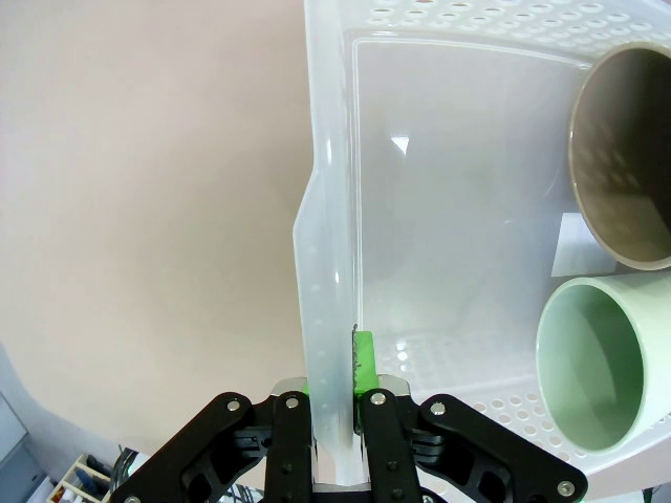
Which has the larger depth value, the spot at x=99, y=452 or the white lattice basket at pixel x=327, y=210?
Answer: spot at x=99, y=452
The spot at x=99, y=452 is how far from the white lattice basket at pixel x=327, y=210? [centimeters] Digits only.
Answer: 331.7
Please report the distance between the lens and the spot at x=481, y=250. [centimeters] Digits only.
Answer: 21.6
What distance separates the spot at x=442, y=267 from the spot at x=388, y=115? [centimeters] Digits only.
Answer: 9.5
Between the spot at x=481, y=250 and the spot at x=390, y=414, how far is it? [centimeters] Digits only.
Answer: 14.7
